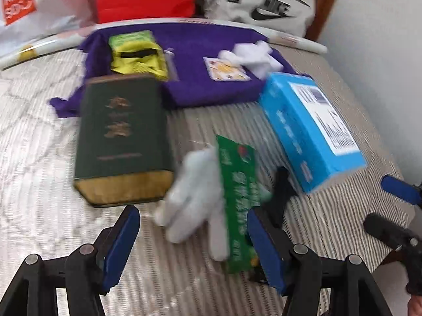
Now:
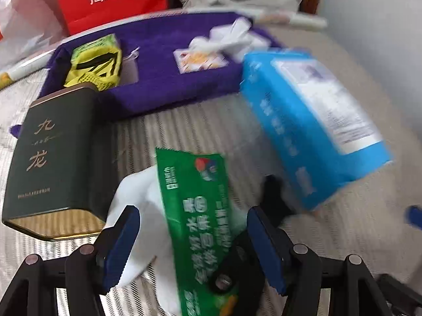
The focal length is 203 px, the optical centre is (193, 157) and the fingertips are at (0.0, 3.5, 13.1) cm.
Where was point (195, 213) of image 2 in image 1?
[238, 183]
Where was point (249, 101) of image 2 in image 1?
[266, 110]
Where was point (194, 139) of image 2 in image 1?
[225, 134]
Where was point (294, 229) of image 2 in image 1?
[297, 206]
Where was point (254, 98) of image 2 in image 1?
[271, 108]
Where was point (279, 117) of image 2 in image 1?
[290, 125]
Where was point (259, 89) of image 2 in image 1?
[278, 102]
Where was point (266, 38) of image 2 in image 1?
[278, 60]
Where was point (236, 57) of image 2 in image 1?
[256, 73]
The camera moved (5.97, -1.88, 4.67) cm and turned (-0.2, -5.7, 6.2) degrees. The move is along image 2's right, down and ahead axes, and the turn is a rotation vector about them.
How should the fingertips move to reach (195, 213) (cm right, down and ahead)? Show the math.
In image 1: (238, 183)
Lens distortion: small
Without the rotation = (238, 183) rotated by (0.2, 5.7, -6.2) degrees = (262, 177)
Parallax in x = 262 - 195 = 67 px
Pixels from centre = 262 - 193 = 69 px
Depth = (focal length * move right - pixels from centre * move ahead) / parallax = (203 * 5.97 - 69 * 4.67) / 67 = (1211.91 - 322.23) / 67 = 889.68 / 67 = 13.3 cm
Right of the camera = (x - centre x) * depth / focal length = (195 - 193) * 13.3 / 203 = 0.1 cm
Down from the camera = (y - centre y) * depth / focal length = (213 - 157) * 13.3 / 203 = 3.7 cm
Offset = (right, down, depth) - fingertips = (0.1, 3.7, 13.3) - (0.0, 3.5, 13.1) = (0.1, 0.2, 0.2) cm
Between the fingers? yes
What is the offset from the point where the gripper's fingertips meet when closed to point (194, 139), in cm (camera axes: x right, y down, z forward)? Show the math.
In image 1: (225, 134)
Lens distortion: small
Without the rotation = (225, 134) rotated by (0.2, 5.7, -6.2) degrees = (243, 128)
Parallax in x = 243 - 194 = 49 px
Pixels from centre = 243 - 193 = 50 px
Depth = (focal length * move right - pixels from centre * move ahead) / parallax = (203 * 5.97 - 50 * 4.67) / 49 = (1211.91 - 233.5) / 49 = 978.41 / 49 = 20.0 cm
Right of the camera = (x - centre x) * depth / focal length = (194 - 193) * 20.0 / 203 = 0.1 cm
Down from the camera = (y - centre y) * depth / focal length = (139 - 157) * 20.0 / 203 = -1.8 cm
Offset = (right, down, depth) - fingertips = (0.1, -1.8, 20.0) - (0.0, 3.5, 13.1) = (0.1, -5.3, 6.9) cm
Between the fingers? no
